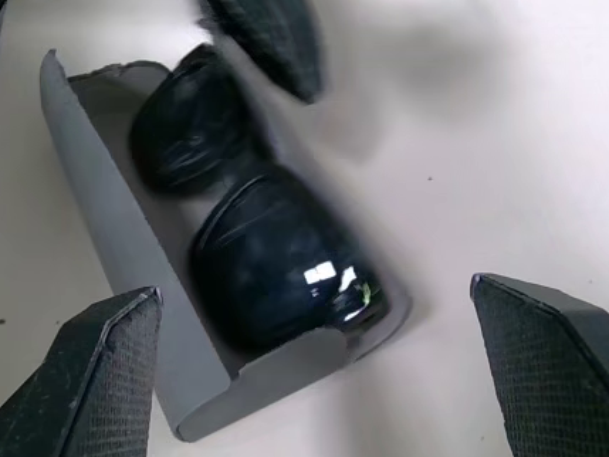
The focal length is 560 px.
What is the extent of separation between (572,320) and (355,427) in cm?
9.8

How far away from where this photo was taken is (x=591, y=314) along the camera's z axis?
7.7cm

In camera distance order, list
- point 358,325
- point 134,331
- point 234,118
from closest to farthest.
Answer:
point 134,331 → point 358,325 → point 234,118

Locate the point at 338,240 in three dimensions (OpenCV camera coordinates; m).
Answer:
(0.010, 0.004, 0.167)

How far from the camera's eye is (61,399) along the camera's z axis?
62mm

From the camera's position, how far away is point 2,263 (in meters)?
0.193

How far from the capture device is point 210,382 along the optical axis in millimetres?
141

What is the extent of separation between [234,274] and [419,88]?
137 millimetres

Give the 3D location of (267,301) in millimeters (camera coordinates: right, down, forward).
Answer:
(-11, 22, 164)

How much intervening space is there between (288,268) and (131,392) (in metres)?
0.089

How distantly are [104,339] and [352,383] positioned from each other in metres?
0.110

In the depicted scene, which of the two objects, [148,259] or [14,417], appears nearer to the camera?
[14,417]

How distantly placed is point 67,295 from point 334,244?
0.305 feet

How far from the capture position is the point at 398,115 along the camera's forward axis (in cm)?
24.7

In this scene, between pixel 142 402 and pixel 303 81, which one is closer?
pixel 142 402

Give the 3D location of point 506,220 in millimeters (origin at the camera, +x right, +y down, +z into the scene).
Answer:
(73, -2, 213)

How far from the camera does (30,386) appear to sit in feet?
0.209

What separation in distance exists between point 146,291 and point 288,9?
131 mm

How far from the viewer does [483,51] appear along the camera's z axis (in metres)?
0.278

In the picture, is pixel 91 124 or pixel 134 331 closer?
pixel 134 331

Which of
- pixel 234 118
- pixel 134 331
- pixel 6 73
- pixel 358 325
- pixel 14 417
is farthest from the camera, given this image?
pixel 6 73

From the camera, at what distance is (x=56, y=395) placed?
62mm

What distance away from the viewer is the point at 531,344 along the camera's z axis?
8.3cm
